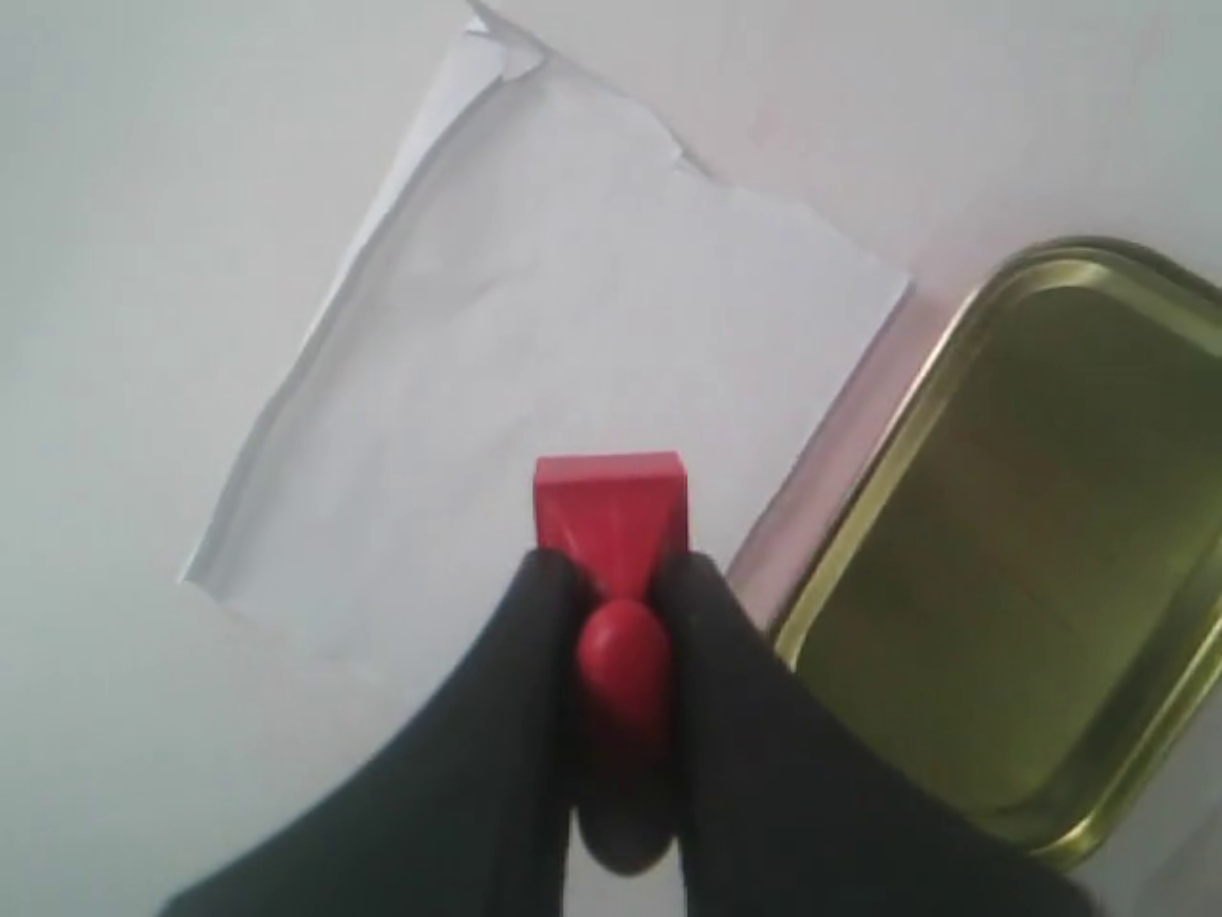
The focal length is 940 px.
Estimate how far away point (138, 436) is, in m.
0.228
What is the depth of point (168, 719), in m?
0.233
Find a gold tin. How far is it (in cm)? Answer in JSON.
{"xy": [1003, 619], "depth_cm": 21.0}
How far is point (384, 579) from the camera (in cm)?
22.4
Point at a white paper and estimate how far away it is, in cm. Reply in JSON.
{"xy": [558, 291], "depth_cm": 21.5}
